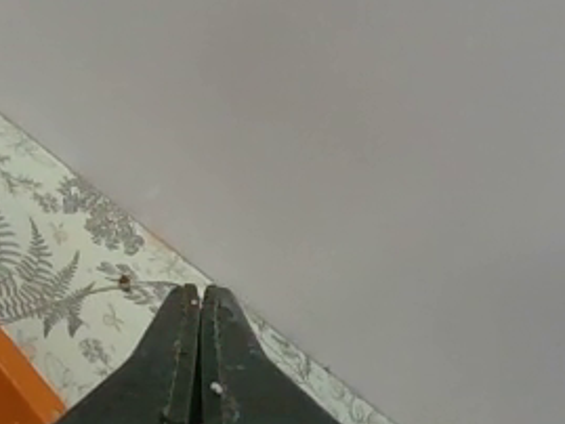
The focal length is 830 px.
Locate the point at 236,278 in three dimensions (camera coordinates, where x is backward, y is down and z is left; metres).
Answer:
(-0.646, 0.052, 0.037)

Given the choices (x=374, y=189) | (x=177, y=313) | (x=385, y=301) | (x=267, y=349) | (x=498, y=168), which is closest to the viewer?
(x=177, y=313)

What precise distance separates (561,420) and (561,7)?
0.314 meters

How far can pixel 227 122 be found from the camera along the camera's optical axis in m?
0.560

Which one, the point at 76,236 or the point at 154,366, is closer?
the point at 154,366

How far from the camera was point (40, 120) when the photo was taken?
0.624 m

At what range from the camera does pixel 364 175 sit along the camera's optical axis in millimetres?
546

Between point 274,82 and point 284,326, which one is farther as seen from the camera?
point 284,326

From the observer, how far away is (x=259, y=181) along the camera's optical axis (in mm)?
581

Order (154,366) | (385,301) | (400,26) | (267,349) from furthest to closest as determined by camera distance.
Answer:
(267,349) → (385,301) → (400,26) → (154,366)

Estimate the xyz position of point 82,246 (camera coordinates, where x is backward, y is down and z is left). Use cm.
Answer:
(-60.5, 2.6, 14.9)

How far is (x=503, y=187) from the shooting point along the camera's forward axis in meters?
0.515

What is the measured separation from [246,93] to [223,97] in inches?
0.71

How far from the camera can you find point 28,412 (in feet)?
1.328

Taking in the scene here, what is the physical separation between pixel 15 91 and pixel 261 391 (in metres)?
0.570

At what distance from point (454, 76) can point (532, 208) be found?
9.9 centimetres

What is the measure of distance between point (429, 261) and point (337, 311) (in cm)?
9.2

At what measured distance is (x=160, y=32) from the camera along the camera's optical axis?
0.536 metres

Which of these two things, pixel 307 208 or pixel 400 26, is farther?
pixel 307 208

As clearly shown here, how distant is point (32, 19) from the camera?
566mm

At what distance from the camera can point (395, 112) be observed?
1.672 ft

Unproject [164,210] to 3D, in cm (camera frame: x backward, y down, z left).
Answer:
(-63.1, -0.1, 9.1)

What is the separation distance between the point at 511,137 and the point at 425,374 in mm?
219
